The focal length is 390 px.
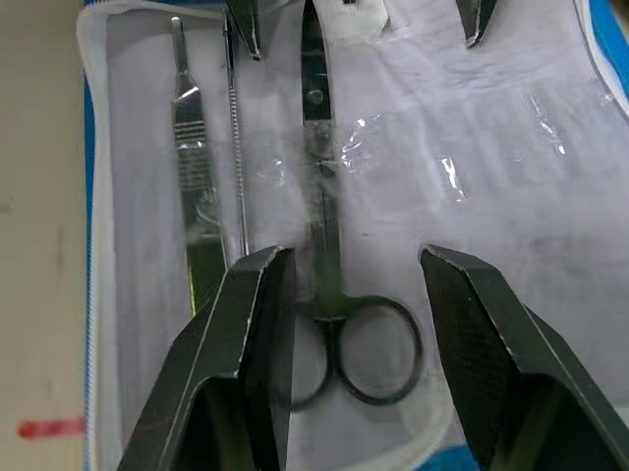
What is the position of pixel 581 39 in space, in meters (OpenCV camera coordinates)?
(0.095, -0.069, 0.135)

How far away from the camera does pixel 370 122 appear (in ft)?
0.414

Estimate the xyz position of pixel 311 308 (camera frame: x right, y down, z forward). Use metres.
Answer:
(-0.001, 0.021, 0.104)

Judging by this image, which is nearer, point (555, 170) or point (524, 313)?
point (524, 313)

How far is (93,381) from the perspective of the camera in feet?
0.326

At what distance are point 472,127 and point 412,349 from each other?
3.01 inches

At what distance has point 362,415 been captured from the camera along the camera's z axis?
9.6 cm

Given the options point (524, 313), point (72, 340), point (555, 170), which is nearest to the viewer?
point (524, 313)

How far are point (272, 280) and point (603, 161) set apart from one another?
0.391 feet

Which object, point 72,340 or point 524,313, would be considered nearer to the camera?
point 524,313

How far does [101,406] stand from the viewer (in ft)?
0.321

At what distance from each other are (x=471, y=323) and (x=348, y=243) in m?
0.049

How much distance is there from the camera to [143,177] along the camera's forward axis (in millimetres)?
114

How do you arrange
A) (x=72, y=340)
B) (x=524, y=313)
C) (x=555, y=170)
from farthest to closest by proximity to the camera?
(x=555, y=170), (x=72, y=340), (x=524, y=313)

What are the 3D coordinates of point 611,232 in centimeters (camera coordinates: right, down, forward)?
(9.2, 0.0, 11.7)

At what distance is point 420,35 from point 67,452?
0.164m

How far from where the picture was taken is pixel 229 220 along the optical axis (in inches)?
4.35

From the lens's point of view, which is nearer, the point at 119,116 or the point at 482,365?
the point at 482,365

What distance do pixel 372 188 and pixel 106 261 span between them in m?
0.081

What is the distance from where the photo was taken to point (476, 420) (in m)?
0.067

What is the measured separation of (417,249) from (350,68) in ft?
0.218

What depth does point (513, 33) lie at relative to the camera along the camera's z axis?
138 millimetres

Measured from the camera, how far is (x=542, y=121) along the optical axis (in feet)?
0.428
